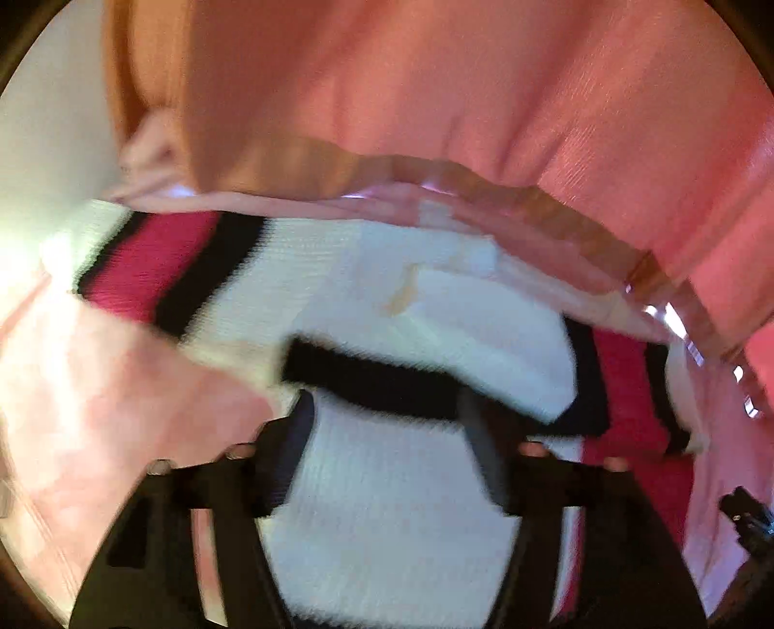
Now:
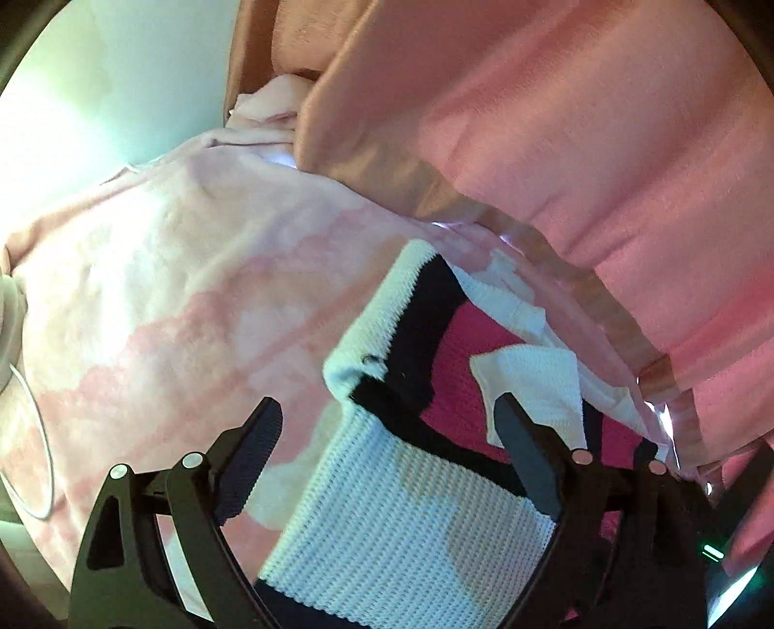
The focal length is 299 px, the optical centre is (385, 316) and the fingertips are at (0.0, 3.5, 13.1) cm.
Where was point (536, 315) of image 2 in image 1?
[484, 248]
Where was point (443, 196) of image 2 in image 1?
[343, 164]
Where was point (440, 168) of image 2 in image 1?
[328, 137]
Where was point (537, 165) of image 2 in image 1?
[422, 91]
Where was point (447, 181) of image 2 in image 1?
[340, 148]
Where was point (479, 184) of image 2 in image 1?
[372, 136]
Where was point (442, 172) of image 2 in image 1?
[332, 140]
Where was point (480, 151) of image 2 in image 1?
[359, 102]
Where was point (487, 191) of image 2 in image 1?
[384, 141]
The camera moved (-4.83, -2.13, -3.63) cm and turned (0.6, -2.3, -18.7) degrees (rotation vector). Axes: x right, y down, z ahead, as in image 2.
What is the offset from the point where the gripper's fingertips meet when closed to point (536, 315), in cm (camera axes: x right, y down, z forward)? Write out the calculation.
In image 1: (484, 248)
Lens distortion: too large to triangulate
Depth ≈ 32.6 cm
Right of the camera ≈ 18.1 cm
Down from the camera ≈ -0.1 cm
Offset = (right, down, depth) - fingertips = (18.1, -0.1, 32.6) - (0.0, 3.5, 13.1) = (18.1, -3.6, 19.5) cm
Would the fingertips close on that exact spot? no
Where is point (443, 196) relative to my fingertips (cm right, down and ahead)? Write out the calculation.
In image 1: (343, 164)
Lens distortion: too large to triangulate
Depth ≈ 32.4 cm
Right of the camera ≈ 6.9 cm
Down from the camera ≈ -14.0 cm
Offset = (right, down, depth) - fingertips = (6.9, -14.0, 32.4) - (0.0, 3.5, 13.1) = (6.9, -17.5, 19.3) cm
Would the fingertips close on that exact spot? no
